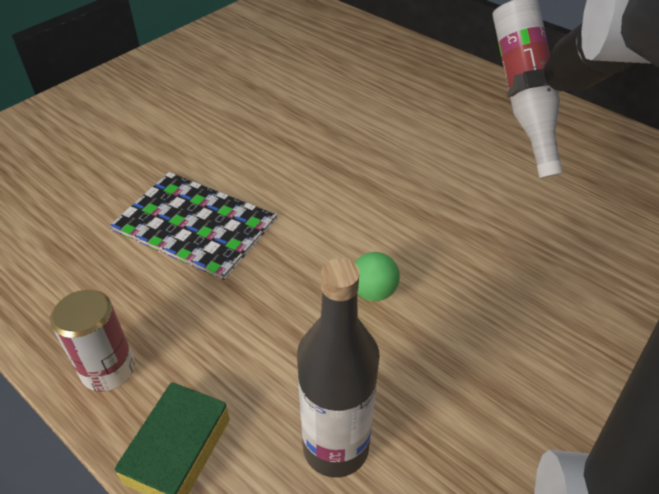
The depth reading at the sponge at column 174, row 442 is 66.5 centimeters.
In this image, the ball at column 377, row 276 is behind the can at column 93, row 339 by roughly 12.5 centimeters.
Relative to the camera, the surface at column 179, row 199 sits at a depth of 97.0 centimeters.
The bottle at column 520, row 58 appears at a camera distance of 80.5 centimeters.
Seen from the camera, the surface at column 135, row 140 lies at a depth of 108.8 centimeters.
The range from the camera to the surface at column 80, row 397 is 74.5 centimeters.
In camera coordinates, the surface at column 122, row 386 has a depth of 75.5 centimeters.
